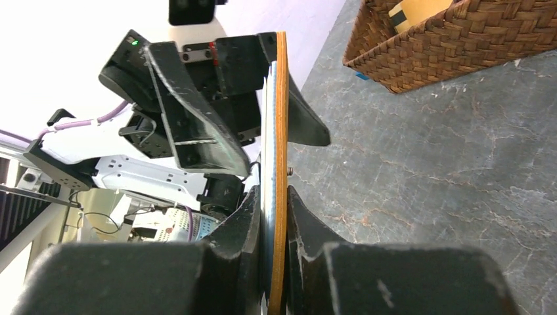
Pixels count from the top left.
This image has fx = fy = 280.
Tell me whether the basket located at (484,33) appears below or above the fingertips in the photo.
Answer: Above
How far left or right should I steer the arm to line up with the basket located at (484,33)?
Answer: Right 15.0 cm
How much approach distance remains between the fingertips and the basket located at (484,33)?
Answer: 11.6 cm
